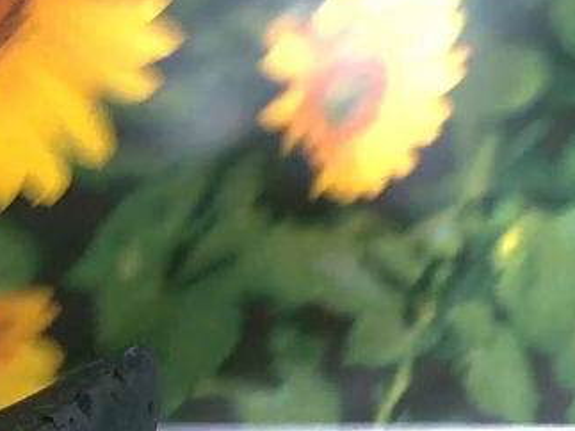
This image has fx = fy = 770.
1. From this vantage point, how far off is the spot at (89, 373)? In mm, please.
Roughly 129 mm.
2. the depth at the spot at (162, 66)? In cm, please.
Roughly 13.6 cm.
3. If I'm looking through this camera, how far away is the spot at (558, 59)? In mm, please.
Roughly 158 mm.
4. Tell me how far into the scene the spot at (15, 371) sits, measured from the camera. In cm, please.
Roughly 14.8 cm.
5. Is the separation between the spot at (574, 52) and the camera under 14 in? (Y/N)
Y.
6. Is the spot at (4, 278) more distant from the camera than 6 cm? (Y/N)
Y.
